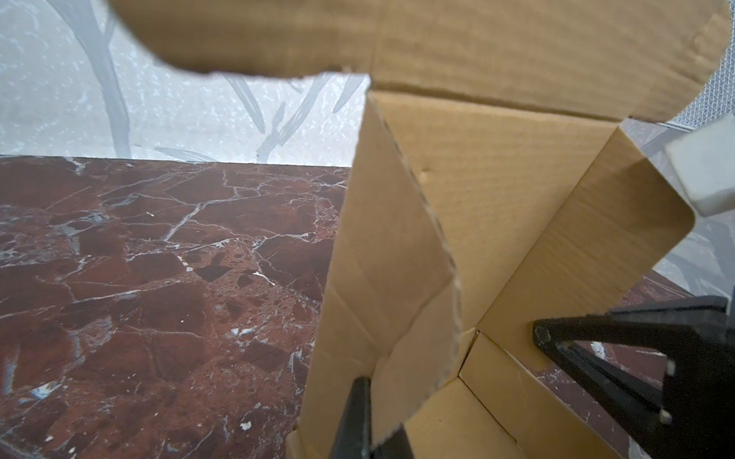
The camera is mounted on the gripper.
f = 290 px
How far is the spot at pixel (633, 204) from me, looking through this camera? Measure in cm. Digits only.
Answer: 13.8
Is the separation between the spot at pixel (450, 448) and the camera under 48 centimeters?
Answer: Yes
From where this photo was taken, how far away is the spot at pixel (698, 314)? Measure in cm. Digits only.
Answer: 12.1
